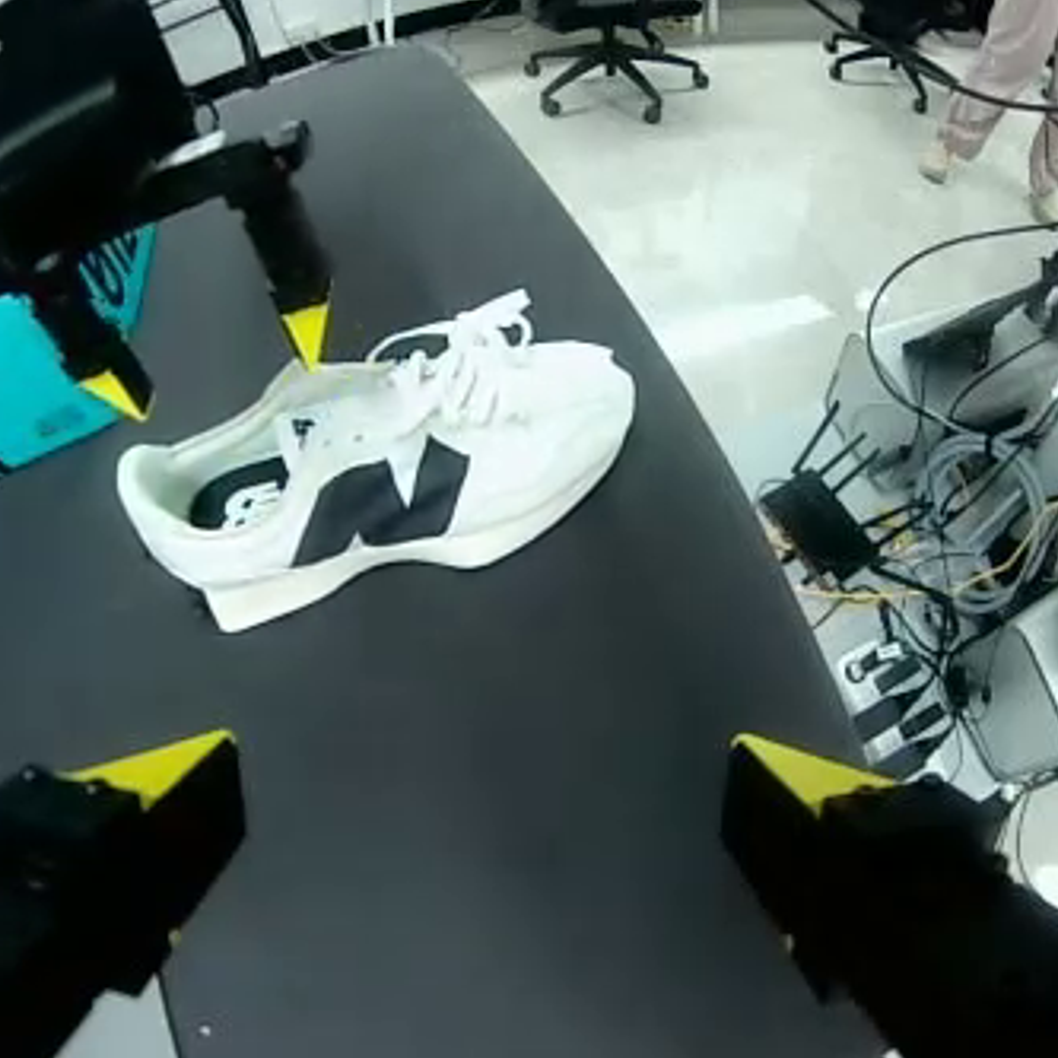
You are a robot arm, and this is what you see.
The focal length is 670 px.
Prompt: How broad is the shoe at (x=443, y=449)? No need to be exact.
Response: Looks like 0.11 m.

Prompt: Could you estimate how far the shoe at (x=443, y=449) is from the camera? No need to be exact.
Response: 0.34 m from the camera.

